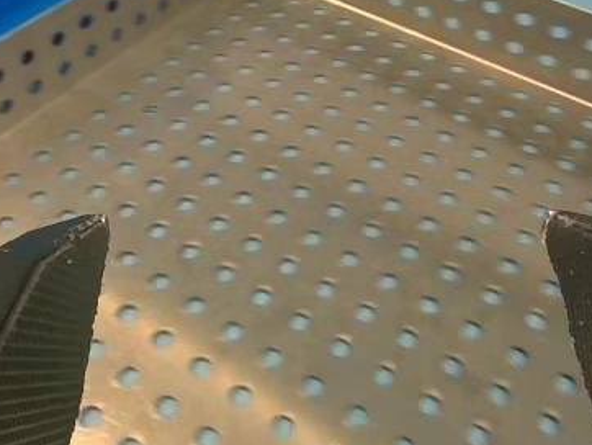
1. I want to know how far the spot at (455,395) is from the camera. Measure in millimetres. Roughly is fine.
The camera is separated from the spot at (455,395) by 220 mm.
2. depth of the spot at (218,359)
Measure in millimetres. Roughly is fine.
The z-distance from the camera to the spot at (218,359) is 218 mm.
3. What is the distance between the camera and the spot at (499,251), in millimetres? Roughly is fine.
The distance from the camera to the spot at (499,251) is 257 mm.
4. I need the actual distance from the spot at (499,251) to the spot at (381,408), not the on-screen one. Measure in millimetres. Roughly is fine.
A string stretched from the spot at (499,251) to the spot at (381,408) would measure 82 mm.
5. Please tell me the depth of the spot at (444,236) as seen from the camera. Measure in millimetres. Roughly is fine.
The camera is separated from the spot at (444,236) by 259 mm.
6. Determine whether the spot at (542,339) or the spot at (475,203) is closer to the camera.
Of the spot at (542,339) and the spot at (475,203), the shallower in depth is the spot at (542,339).
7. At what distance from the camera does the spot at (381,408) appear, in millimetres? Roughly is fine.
From the viewpoint of this photo, the spot at (381,408) is 215 mm away.
